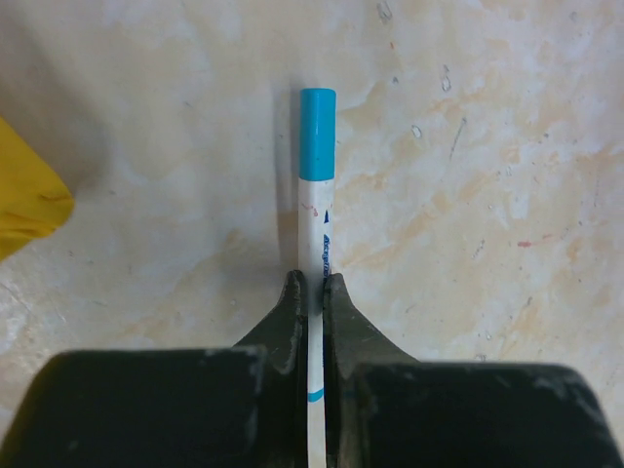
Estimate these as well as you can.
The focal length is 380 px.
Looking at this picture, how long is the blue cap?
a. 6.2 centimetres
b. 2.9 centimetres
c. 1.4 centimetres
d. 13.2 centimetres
b.

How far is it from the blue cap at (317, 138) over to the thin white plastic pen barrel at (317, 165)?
0.9 centimetres.

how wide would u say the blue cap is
1.1 centimetres.

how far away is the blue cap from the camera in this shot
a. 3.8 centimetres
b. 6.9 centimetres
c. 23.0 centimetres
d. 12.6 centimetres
d.

